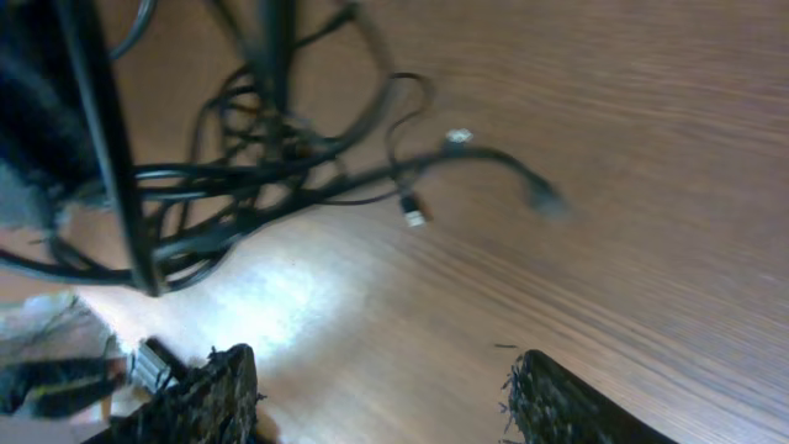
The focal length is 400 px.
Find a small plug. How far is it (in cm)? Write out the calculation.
Pixel: (412, 205)
Edges: (407, 195), (419, 225)
Apparent span = √((419 - 407)² + (225 - 195)²) = 32 px
True span ≈ 3.2 cm
Distance = focal length × true span / apparent span = 400 × 3.2 / 32 = 40.0 cm
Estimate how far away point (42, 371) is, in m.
1.573
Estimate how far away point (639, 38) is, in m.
0.290
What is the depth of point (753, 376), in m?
0.263
